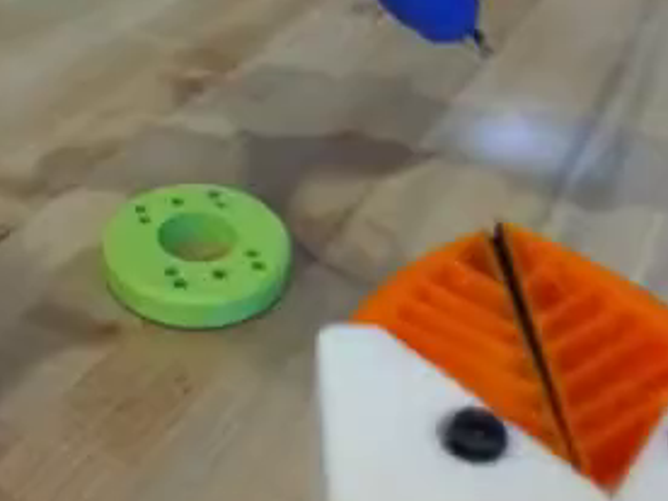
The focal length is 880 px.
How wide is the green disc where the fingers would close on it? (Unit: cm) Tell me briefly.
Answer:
Approximately 8.4 centimeters.
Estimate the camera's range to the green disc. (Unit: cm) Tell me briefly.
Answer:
43.4 centimeters.
